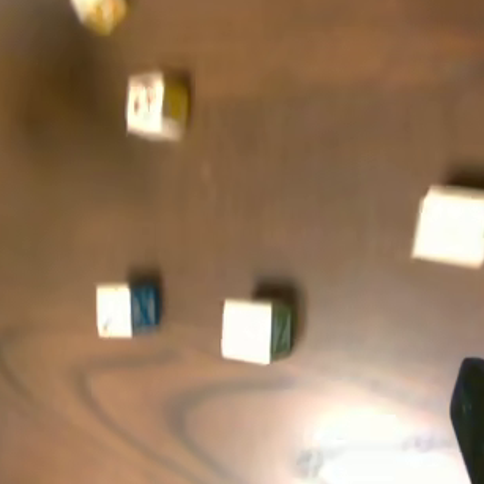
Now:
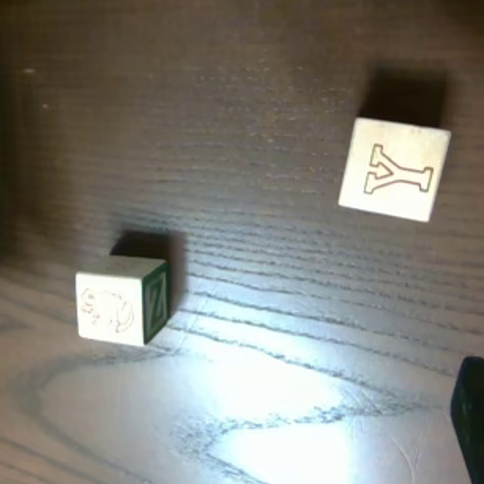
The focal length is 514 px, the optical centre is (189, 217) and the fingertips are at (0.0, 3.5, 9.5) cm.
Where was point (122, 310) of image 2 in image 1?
[254, 333]
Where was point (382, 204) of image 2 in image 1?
[445, 251]
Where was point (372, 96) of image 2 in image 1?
[448, 180]
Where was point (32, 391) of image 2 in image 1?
[180, 413]
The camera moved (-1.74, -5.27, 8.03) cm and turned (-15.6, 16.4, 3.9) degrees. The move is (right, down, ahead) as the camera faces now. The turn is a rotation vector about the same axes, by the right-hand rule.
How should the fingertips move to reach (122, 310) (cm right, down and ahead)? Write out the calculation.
Match in image 1: (254, 333)
Lens distortion: small
Without the rotation = (254, 333) rotated by (15.6, -16.4, -3.9) degrees = (108, 191)
Shift in y = 191 - 310 = -119 px
Pixels from centre = 191 - 217 = -26 px
Depth = (focal length * move down - pixels from centre * move ahead) / shift = (514 * (-5.27) - (-26) * 8.03) / (-119) = (-2708.78 - (-208.78)) / (-119) = -2500 / (-119) = 21.0 cm
Right of the camera = (x - centre x) * depth / focal length = (122 - 189) * 21.0 / 514 = -2.7 cm
Down from the camera = (y - centre y) * depth / focal length = (310 - 217) * 21.0 / 514 = 3.8 cm
From the fingertips = (right, down, depth) - fingertips = (-2.7, 3.8, 21.0) - (0.0, 3.5, 9.5) = (-2.7, 0.3, 11.5) cm
If I closed now, would that point be between the fingertips? no
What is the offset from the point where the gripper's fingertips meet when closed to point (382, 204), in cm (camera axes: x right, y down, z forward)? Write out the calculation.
Match in image 1: (445, 251)
Lens distortion: small
Without the rotation = (445, 251) rotated by (15.6, -16.4, -3.9) degrees = (280, 100)
Shift in y = 100 - 204 = -104 px
Pixels from centre = 100 - 217 = -117 px
Depth = (focal length * move down - pixels from centre * move ahead) / shift = (514 * (-5.27) - (-117) * 8.03) / (-104) = (-2708.78 - (-939.51)) / (-104) = -1769.27 / (-104) = 17.0 cm
Right of the camera = (x - centre x) * depth / focal length = (382 - 189) * 17.0 / 514 = 6.4 cm
Down from the camera = (y - centre y) * depth / focal length = (204 - 217) * 17.0 / 514 = -0.4 cm
From the fingertips = (right, down, depth) - fingertips = (6.4, -0.4, 17.0) - (0.0, 3.5, 9.5) = (6.4, -3.9, 7.5) cm
If I closed now, would that point be between the fingertips? no
